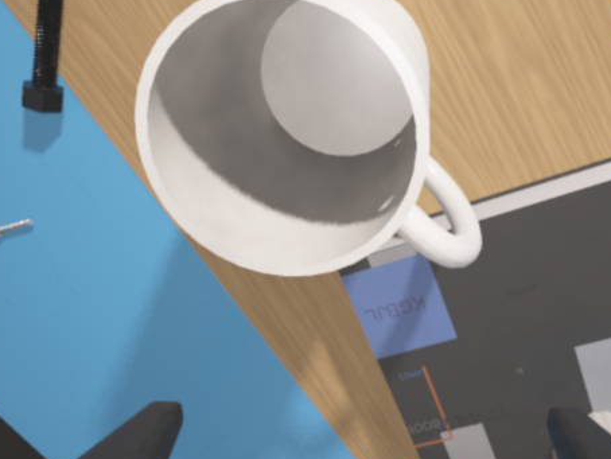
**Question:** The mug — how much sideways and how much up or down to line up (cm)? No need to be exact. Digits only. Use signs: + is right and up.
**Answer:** (-3, +1)

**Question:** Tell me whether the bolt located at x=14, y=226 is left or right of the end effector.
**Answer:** left

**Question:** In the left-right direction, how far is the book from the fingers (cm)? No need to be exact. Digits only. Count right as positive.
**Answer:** +9

